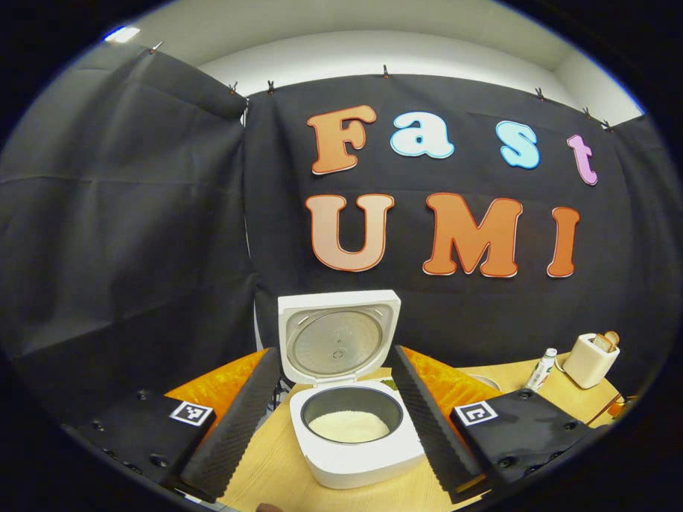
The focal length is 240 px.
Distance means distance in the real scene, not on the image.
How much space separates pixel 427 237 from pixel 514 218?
0.352 meters

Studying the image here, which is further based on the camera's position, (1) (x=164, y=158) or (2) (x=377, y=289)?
(2) (x=377, y=289)

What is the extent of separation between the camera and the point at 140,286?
47.9 cm

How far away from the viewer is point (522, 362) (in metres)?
0.652

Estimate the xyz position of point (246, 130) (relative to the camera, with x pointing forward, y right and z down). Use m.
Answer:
(0.907, -0.444, -0.670)

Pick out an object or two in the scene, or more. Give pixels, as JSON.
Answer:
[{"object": "wooden table", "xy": [274, 475]}, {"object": "toaster", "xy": [590, 359]}, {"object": "rice cooker", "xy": [354, 438]}, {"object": "small bottle", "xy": [541, 369]}]

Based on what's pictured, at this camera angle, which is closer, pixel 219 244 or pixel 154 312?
pixel 154 312

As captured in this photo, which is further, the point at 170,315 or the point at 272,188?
the point at 272,188

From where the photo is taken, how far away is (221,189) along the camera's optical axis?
0.809m

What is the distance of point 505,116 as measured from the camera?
632 mm

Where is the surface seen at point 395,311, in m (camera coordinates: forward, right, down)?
(0.447, 0.105, 0.123)

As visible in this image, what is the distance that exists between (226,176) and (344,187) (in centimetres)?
48.1

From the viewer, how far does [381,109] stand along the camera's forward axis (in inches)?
30.33

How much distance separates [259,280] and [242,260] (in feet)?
0.422

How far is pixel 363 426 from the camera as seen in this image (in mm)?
414

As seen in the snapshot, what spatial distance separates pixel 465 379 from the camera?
0.307ft

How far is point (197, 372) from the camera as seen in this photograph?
0.628 m

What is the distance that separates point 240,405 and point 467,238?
83.6 centimetres
